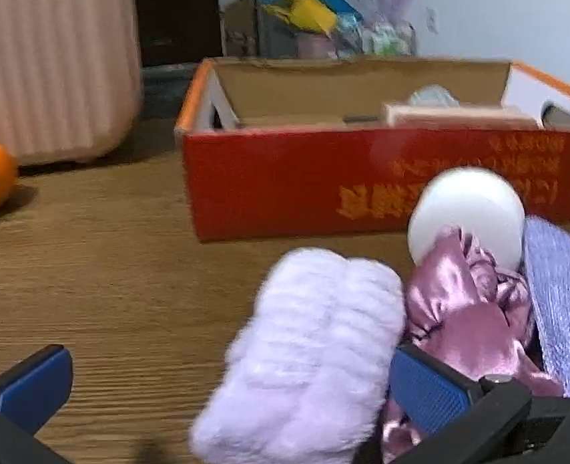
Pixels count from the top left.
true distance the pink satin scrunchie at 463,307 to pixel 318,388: 2.3in
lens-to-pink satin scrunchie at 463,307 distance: 6.5in
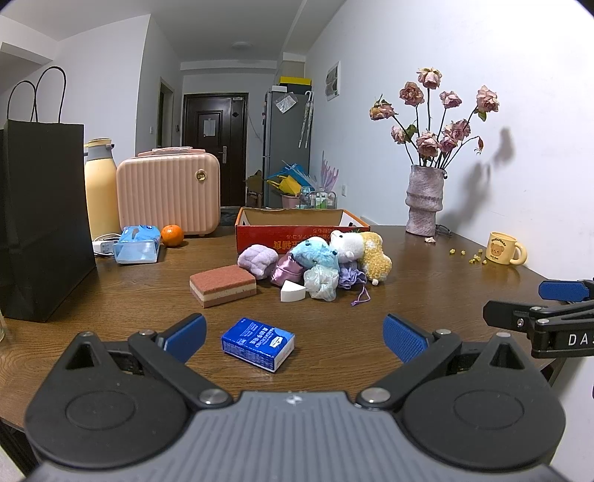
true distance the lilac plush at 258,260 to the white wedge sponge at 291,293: 3.4in
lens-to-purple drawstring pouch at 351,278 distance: 19.1in
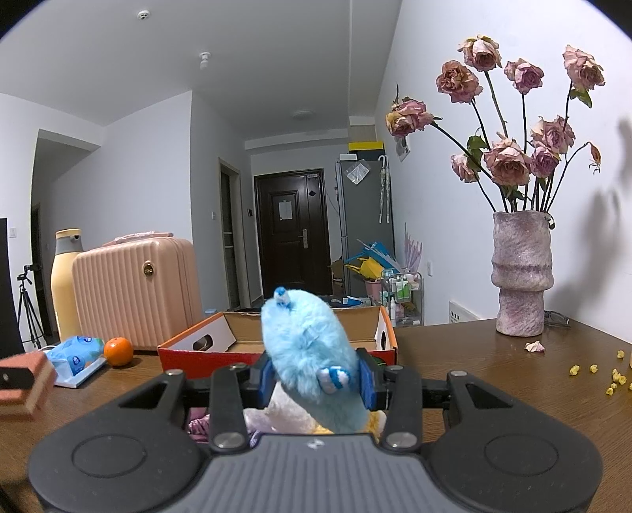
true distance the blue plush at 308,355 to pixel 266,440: 2.4in
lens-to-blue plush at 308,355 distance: 4.5in
